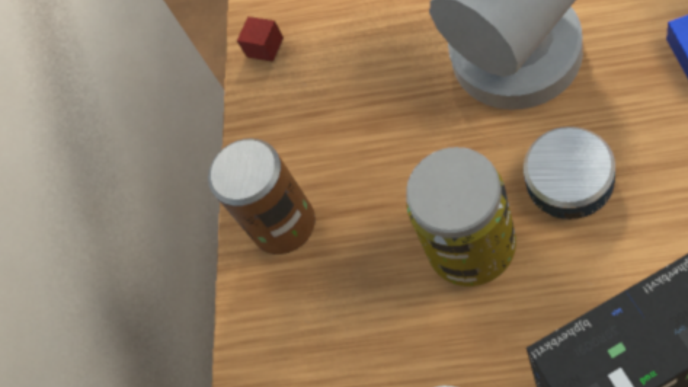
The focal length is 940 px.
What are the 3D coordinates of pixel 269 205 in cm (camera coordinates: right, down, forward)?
(-6.5, 1.0, 83.8)

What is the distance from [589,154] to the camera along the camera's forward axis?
0.852 meters

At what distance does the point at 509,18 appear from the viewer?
32.09 inches

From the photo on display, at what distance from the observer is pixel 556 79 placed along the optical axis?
898 millimetres

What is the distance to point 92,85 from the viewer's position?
1119 mm

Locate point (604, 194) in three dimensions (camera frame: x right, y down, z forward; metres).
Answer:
(0.238, 0.001, 0.838)

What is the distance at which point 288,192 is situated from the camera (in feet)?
2.799

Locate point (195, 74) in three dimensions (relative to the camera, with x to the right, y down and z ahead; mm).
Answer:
(-227, -183, 1460)

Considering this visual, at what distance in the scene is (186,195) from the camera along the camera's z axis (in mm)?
1362

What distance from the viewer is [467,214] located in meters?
0.758

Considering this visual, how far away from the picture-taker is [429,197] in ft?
2.537

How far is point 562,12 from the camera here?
859mm
